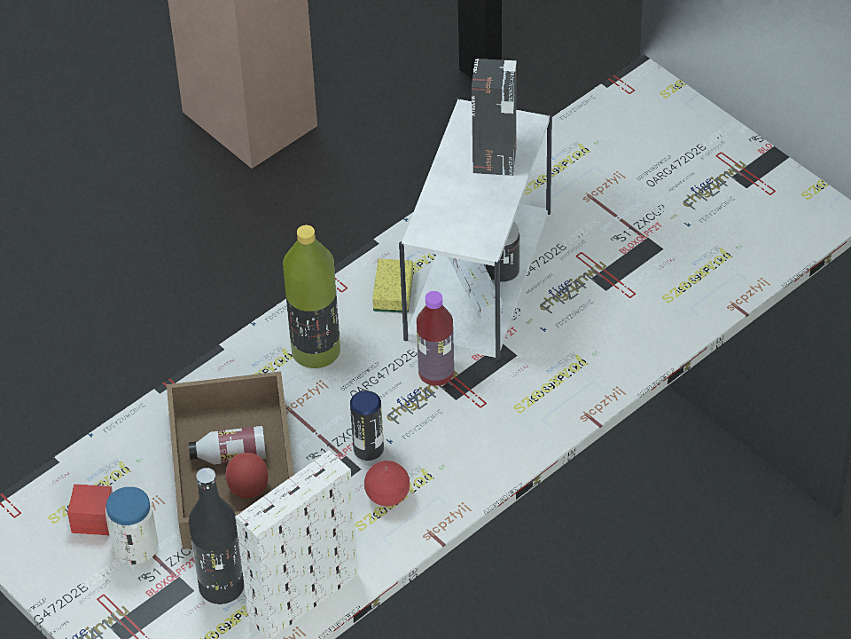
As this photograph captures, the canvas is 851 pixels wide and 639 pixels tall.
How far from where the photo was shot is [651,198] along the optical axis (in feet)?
16.499

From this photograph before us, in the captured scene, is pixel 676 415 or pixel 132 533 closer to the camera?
pixel 132 533

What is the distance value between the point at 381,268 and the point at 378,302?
0.242 ft

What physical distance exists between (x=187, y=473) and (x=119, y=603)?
0.929 ft

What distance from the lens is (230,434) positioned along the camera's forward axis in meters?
4.612

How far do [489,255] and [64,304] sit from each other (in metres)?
1.774

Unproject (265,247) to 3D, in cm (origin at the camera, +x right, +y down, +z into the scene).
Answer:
(-36.9, -16.7, 621.2)

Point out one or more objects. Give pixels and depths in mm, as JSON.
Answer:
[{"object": "box", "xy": [494, 116], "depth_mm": 4617}, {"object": "can", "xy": [367, 425], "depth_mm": 4564}]

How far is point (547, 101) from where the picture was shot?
21.320 feet

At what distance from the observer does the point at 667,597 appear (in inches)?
218.46

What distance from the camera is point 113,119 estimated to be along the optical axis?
21.310 feet

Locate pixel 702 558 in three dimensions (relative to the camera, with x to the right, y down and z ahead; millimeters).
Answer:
(578, 498, 5611)

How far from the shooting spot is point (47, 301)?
6.120 m

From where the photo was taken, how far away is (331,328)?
185.84 inches

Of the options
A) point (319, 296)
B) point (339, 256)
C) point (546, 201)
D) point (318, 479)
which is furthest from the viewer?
point (339, 256)

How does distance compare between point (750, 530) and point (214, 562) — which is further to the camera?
point (750, 530)

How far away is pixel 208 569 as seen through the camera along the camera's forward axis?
172.54 inches

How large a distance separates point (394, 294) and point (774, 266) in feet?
2.291
